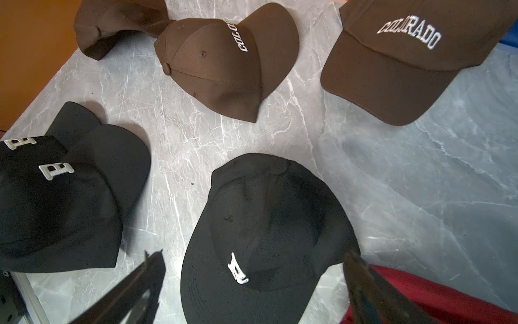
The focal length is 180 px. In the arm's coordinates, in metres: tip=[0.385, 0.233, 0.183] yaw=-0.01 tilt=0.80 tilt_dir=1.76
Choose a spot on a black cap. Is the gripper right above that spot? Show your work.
Black cap: at (274, 231)
Where the gripper would land: (270, 245)
Gap right in the picture: about 0.004 m
Gap up in the picture: about 0.011 m
Picture right, in the arm's axes = (cos(yaw), sin(yaw)) = (cos(-0.01), sin(-0.01)) = (1.000, -0.010)
Picture up, in the arm's axes = (-sin(yaw), cos(yaw)) = (0.010, 1.000)
Move = gap right * picture right + gap up * picture up = 0.004 * (1.000, -0.010) + 0.011 * (0.010, 1.000) = (0.004, 0.011) m
New position = tip + move = (0.385, 0.233) + (0.004, 0.011) = (0.389, 0.244) m
Distance to move = sqrt(0.004^2 + 0.011^2) = 0.012 m
Lined up (within 0.02 m)? 0.012 < 0.02, so yes
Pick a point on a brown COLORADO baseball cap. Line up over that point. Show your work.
Brown COLORADO baseball cap: at (405, 45)
Where the gripper would land: (270, 245)
Gap right in the picture: about 0.174 m
Gap up in the picture: about 0.219 m
Picture right, in the arm's axes = (cos(yaw), sin(yaw)) = (cos(-0.01), sin(-0.01)) = (1.000, -0.010)
Picture up, in the arm's axes = (-sin(yaw), cos(yaw)) = (0.010, 1.000)
Move = gap right * picture right + gap up * picture up = 0.174 * (1.000, -0.010) + 0.219 * (0.010, 1.000) = (0.176, 0.217) m
New position = tip + move = (0.385, 0.233) + (0.176, 0.217) = (0.561, 0.450) m
Distance to move = sqrt(0.176^2 + 0.217^2) = 0.279 m
Lined up before moving (within 0.02 m)? 0.279 >= 0.02, so no
